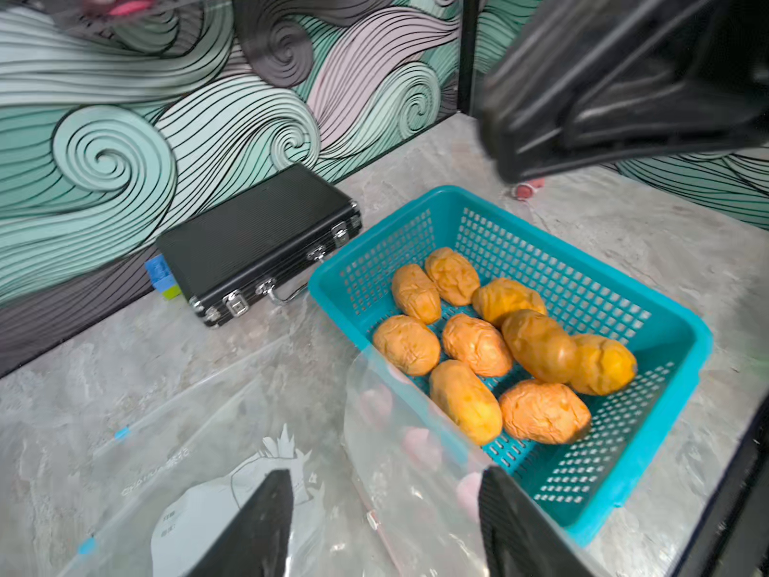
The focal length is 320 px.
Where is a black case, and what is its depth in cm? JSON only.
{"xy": [267, 233], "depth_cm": 52.7}
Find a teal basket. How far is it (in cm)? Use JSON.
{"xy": [581, 477], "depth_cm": 27.3}
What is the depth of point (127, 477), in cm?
39.2
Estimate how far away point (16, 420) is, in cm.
45.5
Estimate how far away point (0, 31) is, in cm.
36.0
